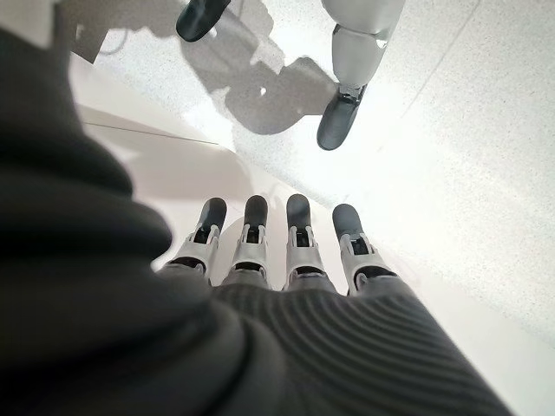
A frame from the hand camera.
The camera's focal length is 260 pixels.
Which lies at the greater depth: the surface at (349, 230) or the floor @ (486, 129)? I'd go with the floor @ (486, 129).
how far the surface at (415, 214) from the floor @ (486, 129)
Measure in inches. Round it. Looks like 8 inches.
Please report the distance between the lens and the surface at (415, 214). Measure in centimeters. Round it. It's 57 centimeters away.
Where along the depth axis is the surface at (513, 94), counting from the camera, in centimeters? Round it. About 50 centimeters from the camera.
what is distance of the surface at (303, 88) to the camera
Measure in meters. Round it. Maybe 0.55 meters.
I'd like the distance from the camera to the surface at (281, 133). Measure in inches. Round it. The depth is 23 inches.
